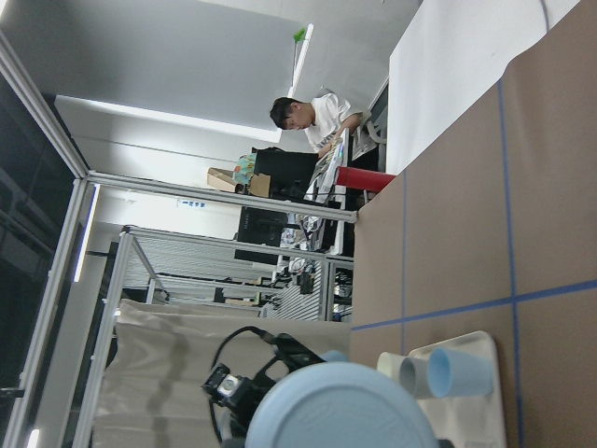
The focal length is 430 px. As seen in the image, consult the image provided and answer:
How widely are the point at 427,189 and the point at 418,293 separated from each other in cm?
21.4

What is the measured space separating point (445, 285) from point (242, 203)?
0.814 m

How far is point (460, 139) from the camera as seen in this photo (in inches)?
31.65

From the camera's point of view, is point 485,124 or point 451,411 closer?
point 451,411

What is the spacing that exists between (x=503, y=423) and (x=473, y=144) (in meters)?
0.447

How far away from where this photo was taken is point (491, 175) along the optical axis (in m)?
0.694

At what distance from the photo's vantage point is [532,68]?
2.140 feet

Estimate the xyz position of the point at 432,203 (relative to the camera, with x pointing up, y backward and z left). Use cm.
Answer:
(3.7, -85.2, -26.2)

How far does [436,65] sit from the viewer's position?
1190mm

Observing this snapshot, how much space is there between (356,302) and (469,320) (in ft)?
1.477

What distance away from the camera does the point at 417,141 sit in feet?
3.947

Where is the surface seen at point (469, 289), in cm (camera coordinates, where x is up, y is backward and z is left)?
(-10.7, -68.5, -27.0)

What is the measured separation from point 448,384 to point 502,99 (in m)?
0.457

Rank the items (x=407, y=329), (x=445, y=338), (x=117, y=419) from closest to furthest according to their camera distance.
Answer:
(x=445, y=338) < (x=407, y=329) < (x=117, y=419)

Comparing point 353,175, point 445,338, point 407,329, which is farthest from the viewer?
point 353,175

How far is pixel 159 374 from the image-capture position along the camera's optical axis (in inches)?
54.90

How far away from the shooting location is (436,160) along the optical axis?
2.862 feet

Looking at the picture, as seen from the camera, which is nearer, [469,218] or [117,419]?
[469,218]

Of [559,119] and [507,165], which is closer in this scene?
[559,119]

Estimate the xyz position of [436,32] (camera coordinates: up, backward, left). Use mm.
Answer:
(545, -1233, -390)

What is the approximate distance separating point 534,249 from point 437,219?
0.256 m

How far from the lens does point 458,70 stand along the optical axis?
3.506ft

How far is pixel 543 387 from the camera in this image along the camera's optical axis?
20.24 inches
